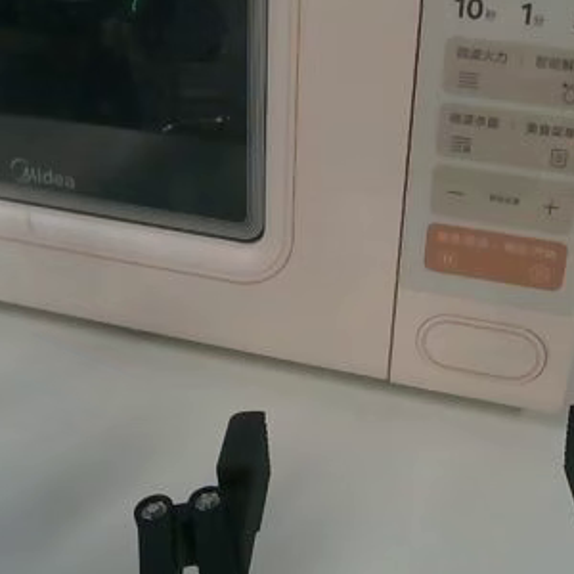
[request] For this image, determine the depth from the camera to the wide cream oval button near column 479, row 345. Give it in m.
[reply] Depth: 0.336 metres.
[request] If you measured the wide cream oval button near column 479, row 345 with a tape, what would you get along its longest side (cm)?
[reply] I'd put the wide cream oval button near column 479, row 345 at 5.7 centimetres.
